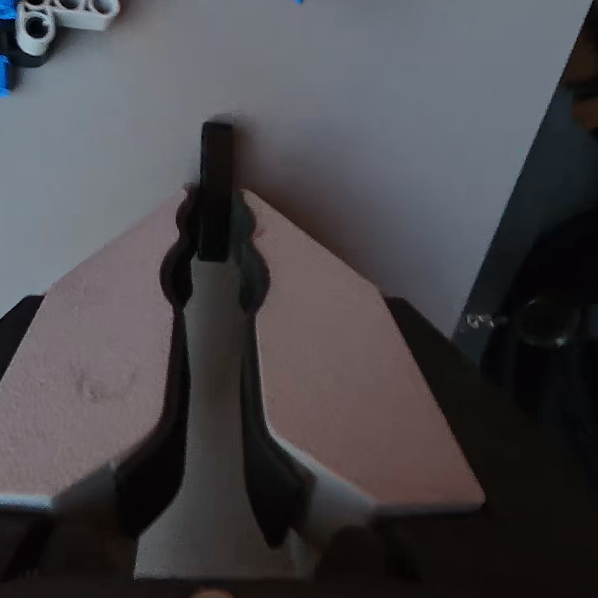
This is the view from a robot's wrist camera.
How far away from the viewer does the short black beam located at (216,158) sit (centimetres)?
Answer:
14.6 cm
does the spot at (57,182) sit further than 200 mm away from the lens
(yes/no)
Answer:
no
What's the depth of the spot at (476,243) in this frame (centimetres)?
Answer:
20.8 cm
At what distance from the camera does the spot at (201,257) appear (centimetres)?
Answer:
15.0 cm
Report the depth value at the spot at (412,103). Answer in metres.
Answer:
0.192 m
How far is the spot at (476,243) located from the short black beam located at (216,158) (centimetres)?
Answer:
10.7 cm
